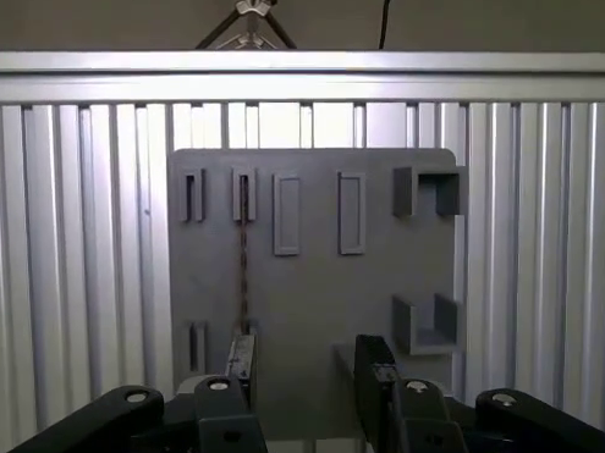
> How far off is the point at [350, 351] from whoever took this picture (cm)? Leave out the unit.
35.3
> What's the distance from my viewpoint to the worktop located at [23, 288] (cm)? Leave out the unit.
33.5
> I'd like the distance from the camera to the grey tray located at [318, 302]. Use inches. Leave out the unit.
14.0
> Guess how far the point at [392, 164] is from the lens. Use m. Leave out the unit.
0.353
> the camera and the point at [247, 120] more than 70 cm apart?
no
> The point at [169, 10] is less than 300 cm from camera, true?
yes
